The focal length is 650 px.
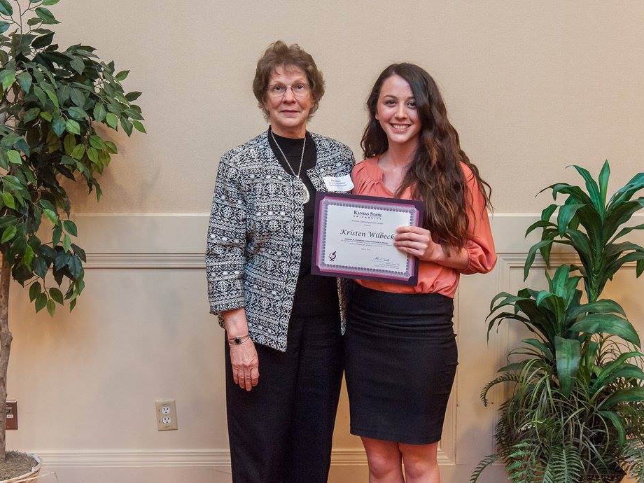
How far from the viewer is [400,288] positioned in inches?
71.1

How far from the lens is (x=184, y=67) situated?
2.56 meters

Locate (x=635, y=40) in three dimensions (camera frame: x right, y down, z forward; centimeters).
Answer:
(122, -78, 252)

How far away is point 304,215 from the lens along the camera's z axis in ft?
6.02

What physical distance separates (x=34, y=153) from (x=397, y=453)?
157 cm

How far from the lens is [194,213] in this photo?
261 centimetres

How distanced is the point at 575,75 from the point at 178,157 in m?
1.59

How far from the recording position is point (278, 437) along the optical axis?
1.91 meters

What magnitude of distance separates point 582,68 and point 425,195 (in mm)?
1196

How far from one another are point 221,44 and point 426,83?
1085 mm

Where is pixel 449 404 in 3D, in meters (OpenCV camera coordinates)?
(0.52, 0.66, 2.65)

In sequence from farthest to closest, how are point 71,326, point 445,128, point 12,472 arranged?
point 71,326 → point 12,472 → point 445,128

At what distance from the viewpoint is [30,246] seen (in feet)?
6.98

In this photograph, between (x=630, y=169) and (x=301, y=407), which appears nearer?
(x=301, y=407)

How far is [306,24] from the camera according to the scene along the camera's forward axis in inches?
99.8

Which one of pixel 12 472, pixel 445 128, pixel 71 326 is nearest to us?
pixel 445 128

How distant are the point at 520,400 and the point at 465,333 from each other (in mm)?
432

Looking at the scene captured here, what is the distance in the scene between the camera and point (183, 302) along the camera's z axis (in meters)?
2.66

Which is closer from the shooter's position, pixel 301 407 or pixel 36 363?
pixel 301 407

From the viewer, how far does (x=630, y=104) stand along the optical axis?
2.54m

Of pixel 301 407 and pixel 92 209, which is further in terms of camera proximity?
pixel 92 209

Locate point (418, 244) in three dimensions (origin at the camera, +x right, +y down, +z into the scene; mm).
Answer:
(256, 8, 1723)

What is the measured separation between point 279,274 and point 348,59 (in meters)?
1.11
